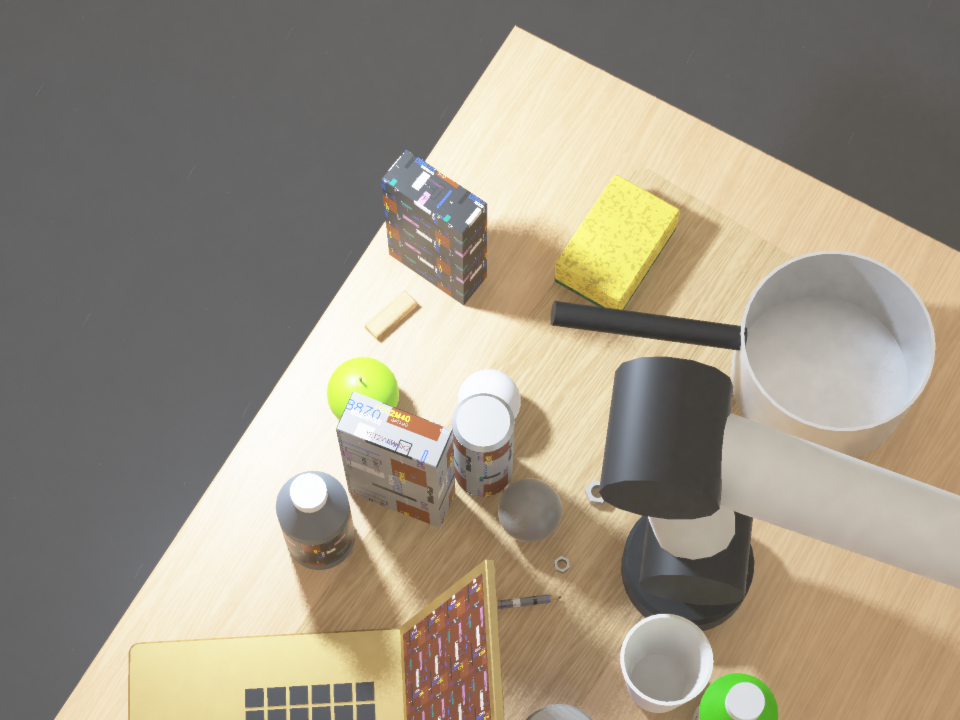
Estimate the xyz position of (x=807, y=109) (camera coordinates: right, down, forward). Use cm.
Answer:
(44.5, -34.0, 271.1)

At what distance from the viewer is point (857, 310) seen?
72.94 inches

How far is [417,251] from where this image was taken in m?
1.820

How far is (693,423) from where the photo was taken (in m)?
1.414

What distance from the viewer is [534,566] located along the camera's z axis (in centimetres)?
176.9

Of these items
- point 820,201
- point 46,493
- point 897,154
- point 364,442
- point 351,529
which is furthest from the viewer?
point 897,154

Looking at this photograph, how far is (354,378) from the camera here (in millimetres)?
1770

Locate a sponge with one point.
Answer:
(616, 244)

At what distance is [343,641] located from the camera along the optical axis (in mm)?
1732

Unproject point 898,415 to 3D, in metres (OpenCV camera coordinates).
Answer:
(0.361, 0.048, 1.721)

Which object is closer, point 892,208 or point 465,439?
point 465,439

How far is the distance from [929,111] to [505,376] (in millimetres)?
1151

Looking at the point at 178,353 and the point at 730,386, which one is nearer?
the point at 730,386

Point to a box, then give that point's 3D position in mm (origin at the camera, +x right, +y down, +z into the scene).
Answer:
(435, 227), at (-39, -115, 1739)

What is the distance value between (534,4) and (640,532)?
1214 mm

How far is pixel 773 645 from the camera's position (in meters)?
1.744

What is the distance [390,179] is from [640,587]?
0.414m

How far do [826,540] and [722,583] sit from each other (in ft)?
0.501

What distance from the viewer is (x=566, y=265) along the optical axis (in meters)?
1.830
